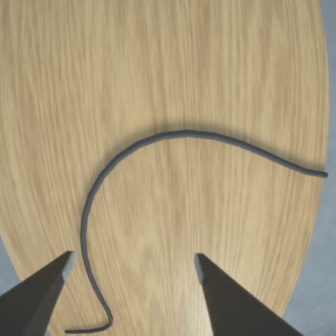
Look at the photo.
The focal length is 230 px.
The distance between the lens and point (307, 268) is 0.242 meters.
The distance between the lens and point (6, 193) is 0.196 meters.
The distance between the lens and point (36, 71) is 0.166 meters.
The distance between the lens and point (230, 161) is 0.196 meters.
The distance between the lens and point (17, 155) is 0.186 meters.
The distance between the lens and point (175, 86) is 0.177 meters.
